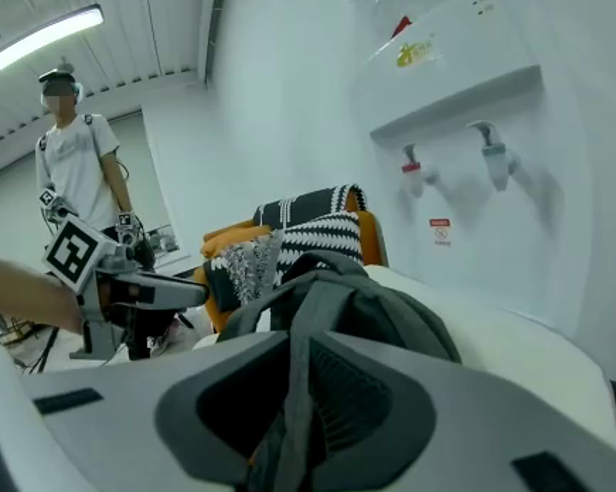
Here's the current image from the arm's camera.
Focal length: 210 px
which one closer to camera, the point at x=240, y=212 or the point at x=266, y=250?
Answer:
the point at x=266, y=250
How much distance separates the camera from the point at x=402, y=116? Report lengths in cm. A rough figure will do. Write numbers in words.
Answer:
twenty-five centimetres
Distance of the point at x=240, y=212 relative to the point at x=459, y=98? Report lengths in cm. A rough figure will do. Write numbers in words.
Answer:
three hundred eight centimetres
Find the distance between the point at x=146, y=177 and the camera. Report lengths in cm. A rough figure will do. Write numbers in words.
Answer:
two hundred fifty-eight centimetres
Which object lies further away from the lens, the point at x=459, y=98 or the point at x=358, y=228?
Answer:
the point at x=358, y=228
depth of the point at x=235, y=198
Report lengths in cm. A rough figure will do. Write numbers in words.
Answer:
two hundred ninety-nine centimetres
